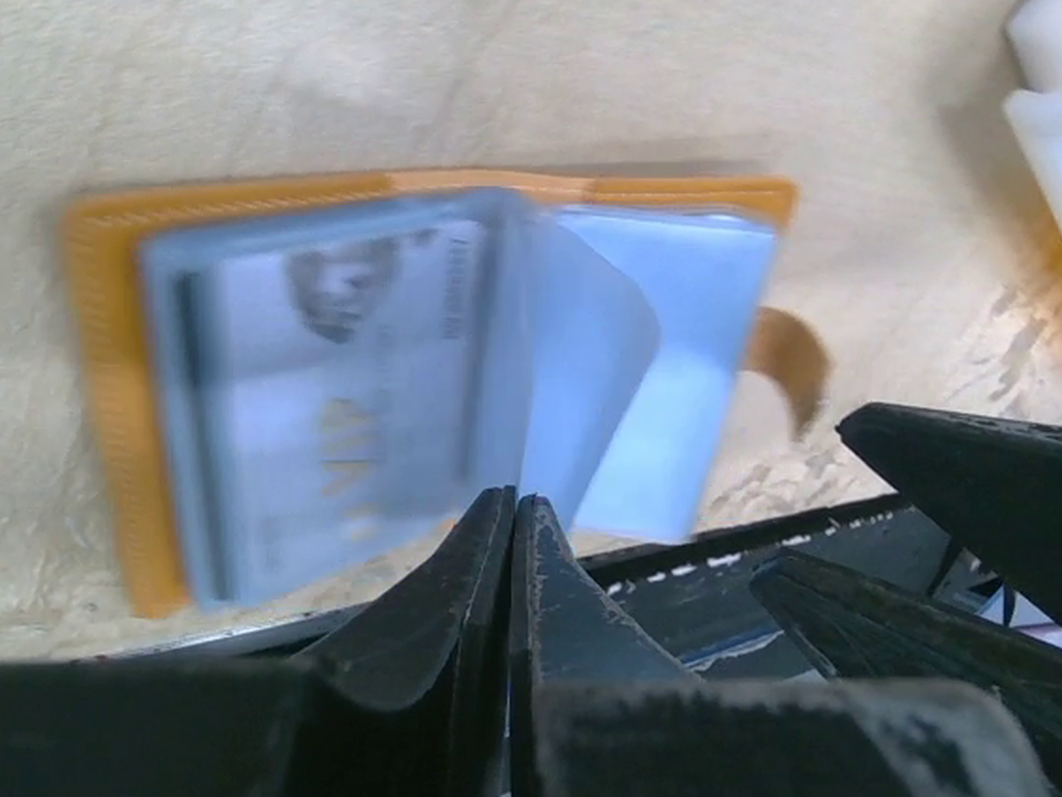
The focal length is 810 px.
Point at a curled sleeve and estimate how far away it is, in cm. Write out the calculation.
Location: (589, 339)
Opposite edges: (533, 368), (645, 373)
Size in the image = sqrt((645 - 533)^2 + (373 - 368)^2) = 112 px
Physical size ≈ 2.9 cm
Distance = focal length * physical size / size in the image = 810 * 2.9 / 112 = 21.0 cm
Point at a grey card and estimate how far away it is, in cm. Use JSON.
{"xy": [314, 386], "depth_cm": 17.3}
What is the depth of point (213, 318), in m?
0.15
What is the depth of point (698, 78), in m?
0.18
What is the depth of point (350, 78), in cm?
14.4
